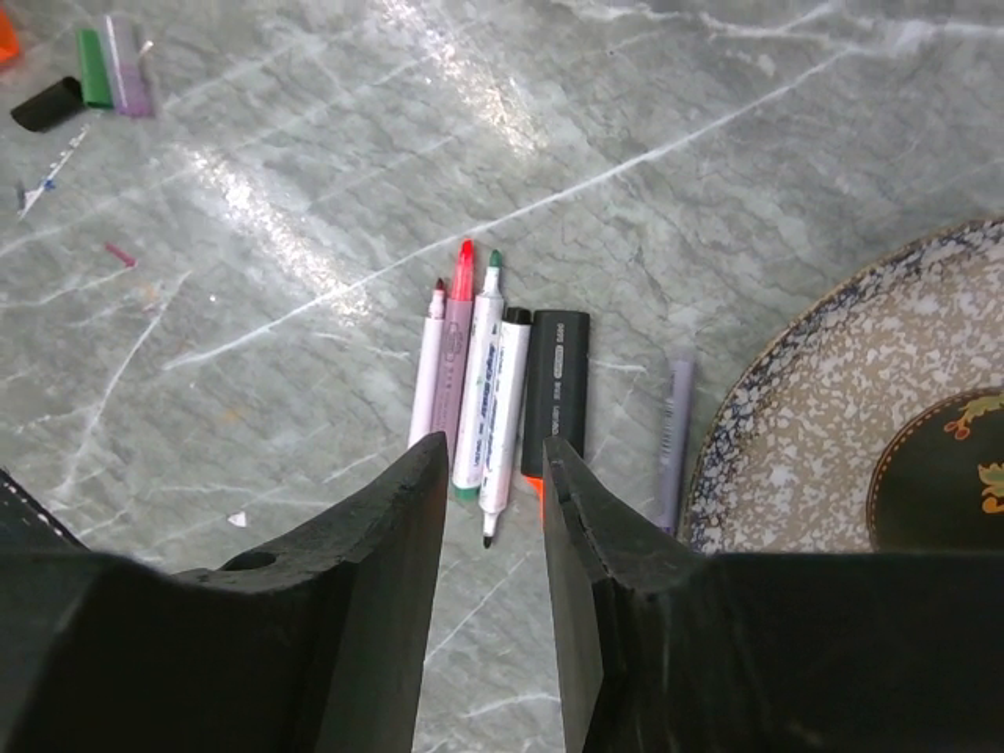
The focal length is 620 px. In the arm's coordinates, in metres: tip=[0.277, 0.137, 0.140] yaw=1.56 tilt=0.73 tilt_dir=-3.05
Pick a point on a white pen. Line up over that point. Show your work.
White pen: pixel (472, 435)
Going straight down, the gripper lands at: (529, 376)
Offset right in the picture: about -0.025 m
Offset up in the picture: about -0.026 m
Picture right, in the arm's axes = (cos(yaw), sin(yaw)) = (cos(1.56), sin(1.56)) = (0.011, 1.000)
Picture up, in the arm's axes = (-sin(yaw), cos(yaw)) = (-1.000, 0.011)
Move = offset right * picture right + offset up * picture up = -0.025 * (0.011, 1.000) + (-0.026) * (-1.000, 0.011) = (0.026, -0.025) m
New position = tip + move = (0.277, 0.137) + (0.026, -0.025) = (0.303, 0.112) m
Distance to move = sqrt(0.026^2 + (-0.025)^2) = 0.036 m
Lined up before moving (within 0.02 m)? 0.036 >= 0.02, so no
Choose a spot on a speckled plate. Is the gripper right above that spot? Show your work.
Speckled plate: pixel (907, 336)
Going straight down, the gripper lands at: (529, 376)
Offset right in the picture: about 0.157 m
Offset up in the picture: about 0.020 m
Picture right, in the arm's axes = (cos(yaw), sin(yaw)) = (cos(1.56), sin(1.56)) = (0.011, 1.000)
Picture up, in the arm's axes = (-sin(yaw), cos(yaw)) = (-1.000, 0.011)
Move = offset right * picture right + offset up * picture up = 0.157 * (0.011, 1.000) + 0.020 * (-1.000, 0.011) = (-0.018, 0.157) m
New position = tip + move = (0.277, 0.137) + (-0.018, 0.157) = (0.259, 0.294) m
Distance to move = sqrt((-0.018)^2 + 0.157^2) = 0.158 m
Lined up (within 0.02 m)? 0.158 >= 0.02, so no
